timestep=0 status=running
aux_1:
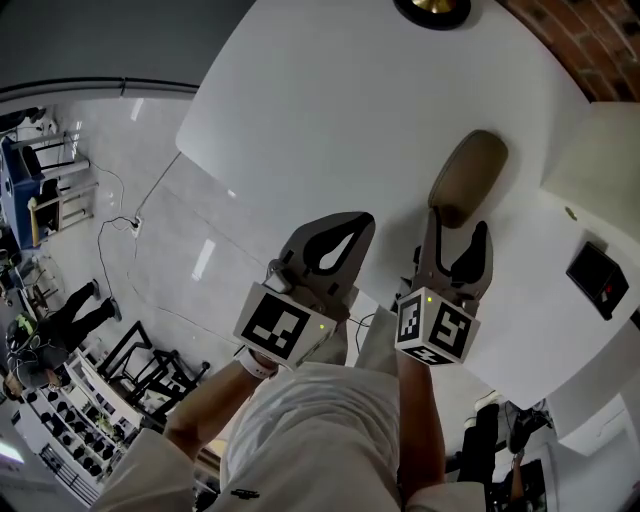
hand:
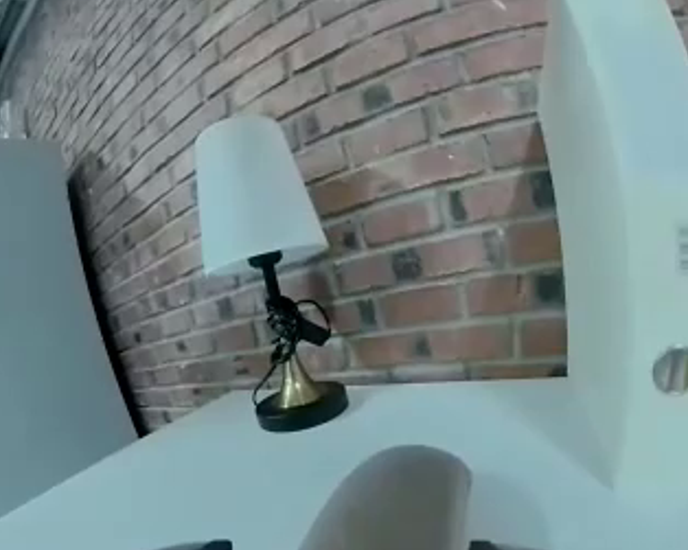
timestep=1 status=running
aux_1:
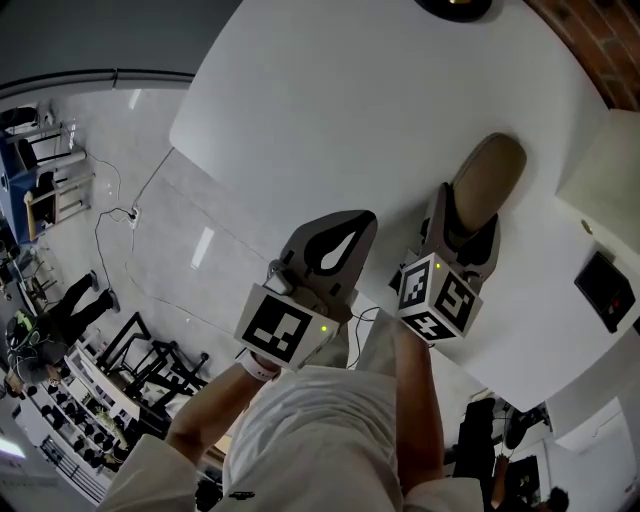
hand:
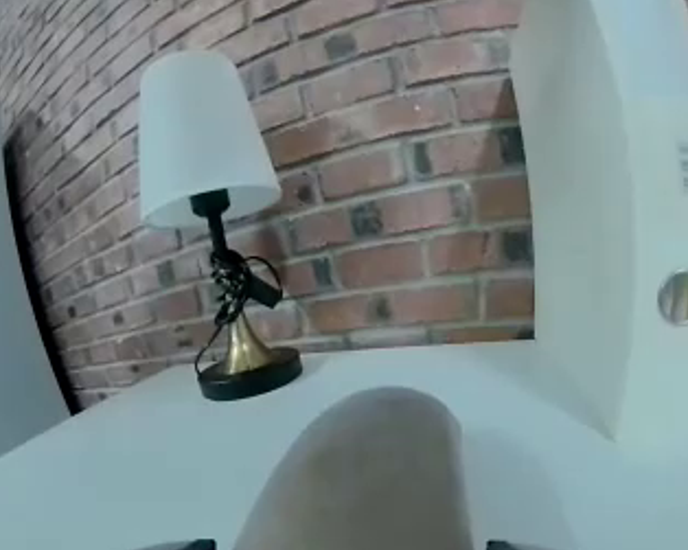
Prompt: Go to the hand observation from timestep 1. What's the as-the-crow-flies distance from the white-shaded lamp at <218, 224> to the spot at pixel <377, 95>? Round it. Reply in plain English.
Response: Looks like 25 cm.

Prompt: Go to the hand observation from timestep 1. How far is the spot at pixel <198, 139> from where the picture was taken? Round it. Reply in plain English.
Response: 32 cm, roughly.

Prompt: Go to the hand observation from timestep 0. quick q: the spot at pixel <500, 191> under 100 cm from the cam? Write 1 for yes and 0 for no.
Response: 1

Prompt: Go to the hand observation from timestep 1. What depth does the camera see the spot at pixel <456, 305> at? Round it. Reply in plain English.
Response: Close to 42 cm.

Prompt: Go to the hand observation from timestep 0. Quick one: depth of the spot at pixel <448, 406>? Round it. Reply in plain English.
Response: I'd estimate 36 cm.

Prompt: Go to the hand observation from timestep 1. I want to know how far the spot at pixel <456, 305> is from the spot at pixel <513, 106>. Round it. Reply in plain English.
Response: About 25 cm, straight-line.

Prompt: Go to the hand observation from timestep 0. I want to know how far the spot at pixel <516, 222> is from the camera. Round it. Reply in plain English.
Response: About 40 cm.

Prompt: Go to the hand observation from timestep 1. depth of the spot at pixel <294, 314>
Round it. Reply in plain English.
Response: I'd say 49 cm.

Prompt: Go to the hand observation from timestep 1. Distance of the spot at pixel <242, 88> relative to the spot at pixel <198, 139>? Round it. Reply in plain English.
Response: My estimate is 10 cm.

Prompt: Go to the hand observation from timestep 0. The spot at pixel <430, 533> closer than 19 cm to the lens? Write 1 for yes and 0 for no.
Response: 1

